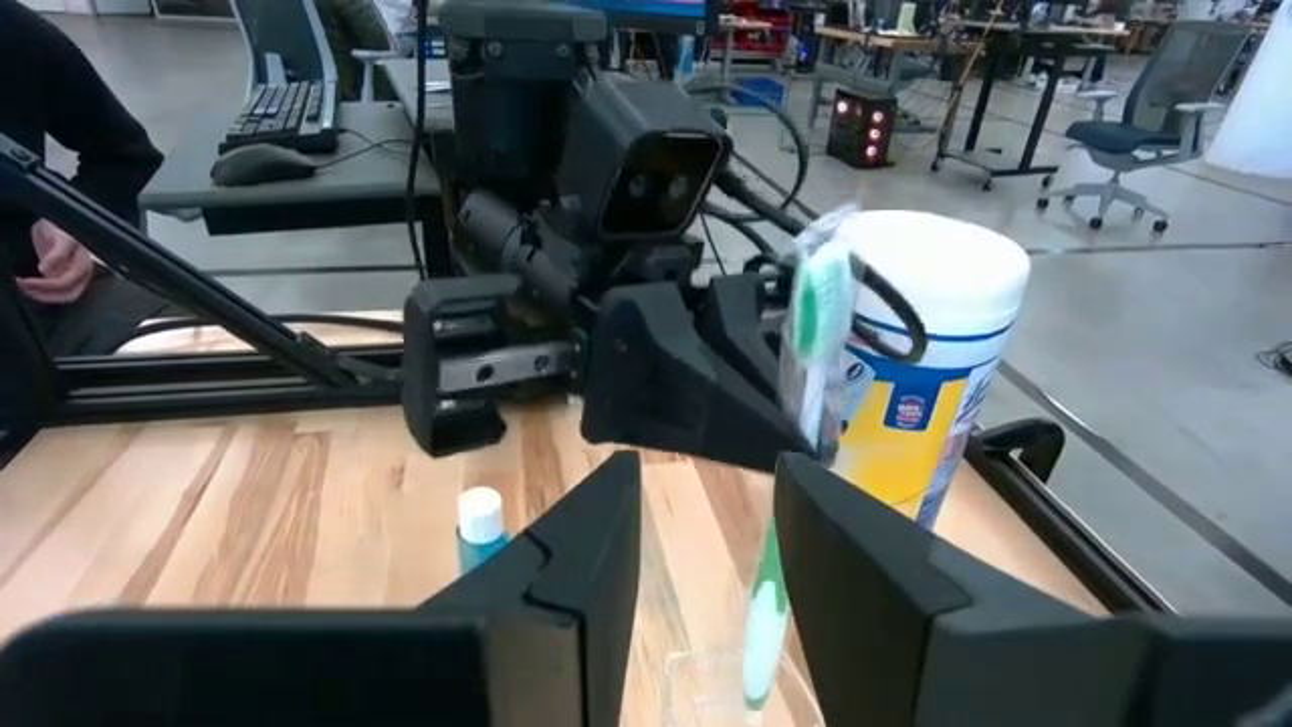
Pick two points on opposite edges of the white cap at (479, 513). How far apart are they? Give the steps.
Physical size ≈ 2.9 cm
Endpoints: (478, 487), (482, 543)
Apparent size = √((482 - 478)² + (543 - 487)²) = 56 px
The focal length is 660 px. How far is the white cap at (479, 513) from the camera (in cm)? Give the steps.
Distance = focal length · physical size / apparent size = 660 · 2.9 / 56 = 34.2 cm
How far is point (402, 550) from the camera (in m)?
0.424
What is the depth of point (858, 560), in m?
0.072
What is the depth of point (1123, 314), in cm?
292.0
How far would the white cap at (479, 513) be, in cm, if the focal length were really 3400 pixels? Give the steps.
Distance = focal length · physical size / apparent size = 3400 · 2.9 / 56 = 176.1 cm
